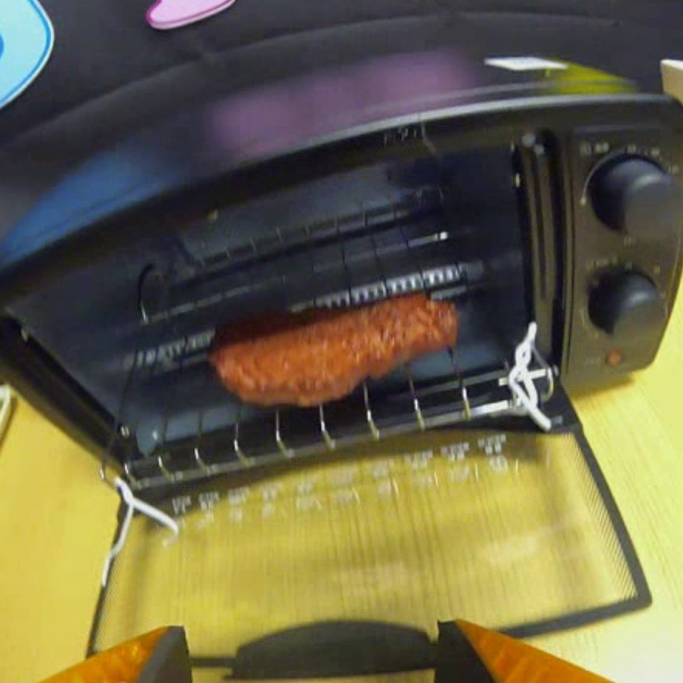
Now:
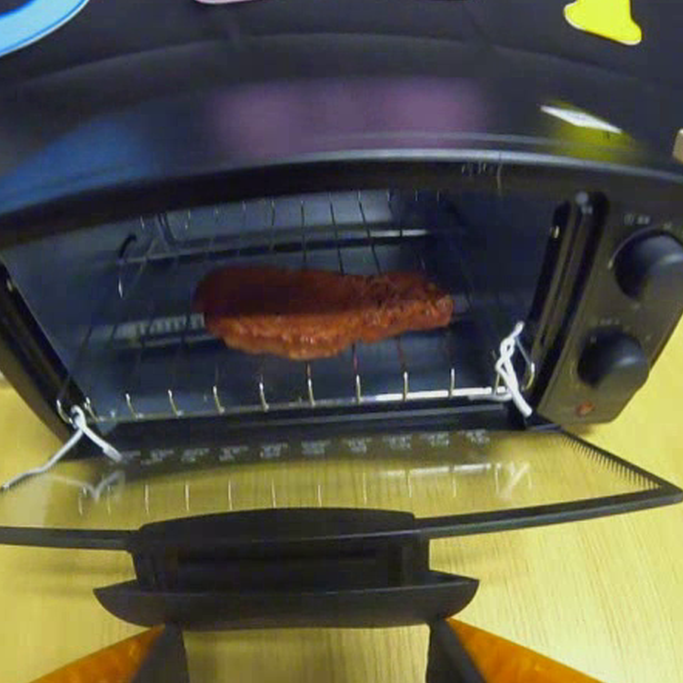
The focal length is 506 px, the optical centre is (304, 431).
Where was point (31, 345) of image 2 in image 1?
[61, 386]
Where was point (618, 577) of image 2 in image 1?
[680, 538]
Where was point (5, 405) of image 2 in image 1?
[63, 442]
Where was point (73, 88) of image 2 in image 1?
[64, 135]
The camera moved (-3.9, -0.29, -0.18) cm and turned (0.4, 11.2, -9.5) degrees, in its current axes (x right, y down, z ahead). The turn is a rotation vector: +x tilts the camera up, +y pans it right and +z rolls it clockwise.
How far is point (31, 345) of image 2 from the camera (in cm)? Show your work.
Match in image 1: (61, 386)
Lens distortion: too large to triangulate
Depth by eye ≈ 23.5 cm
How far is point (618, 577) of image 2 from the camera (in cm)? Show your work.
Match in image 1: (680, 538)
Lens distortion: too large to triangulate
Depth by eye ≈ 22.5 cm
